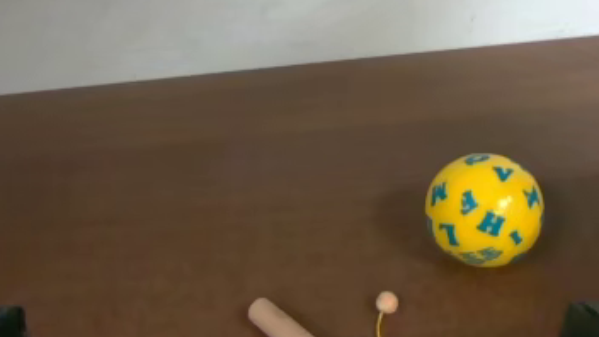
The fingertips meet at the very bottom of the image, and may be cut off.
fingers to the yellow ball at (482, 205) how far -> 0.242 meters
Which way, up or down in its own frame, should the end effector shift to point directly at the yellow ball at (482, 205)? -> down
